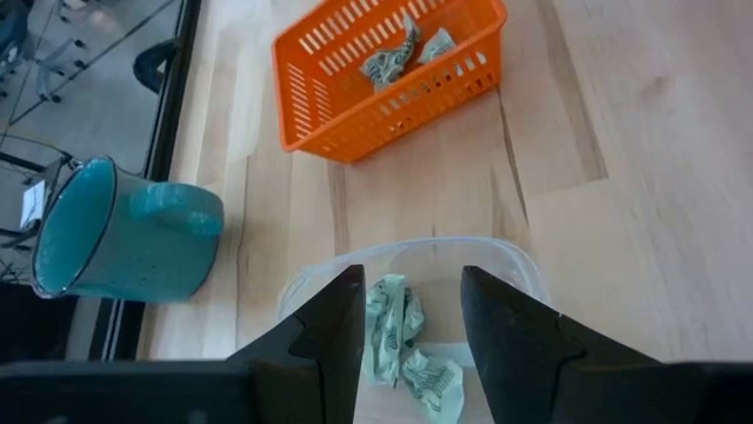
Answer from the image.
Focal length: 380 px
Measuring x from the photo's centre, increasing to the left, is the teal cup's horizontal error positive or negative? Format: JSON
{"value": "positive"}
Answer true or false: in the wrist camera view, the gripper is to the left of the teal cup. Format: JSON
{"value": "false"}
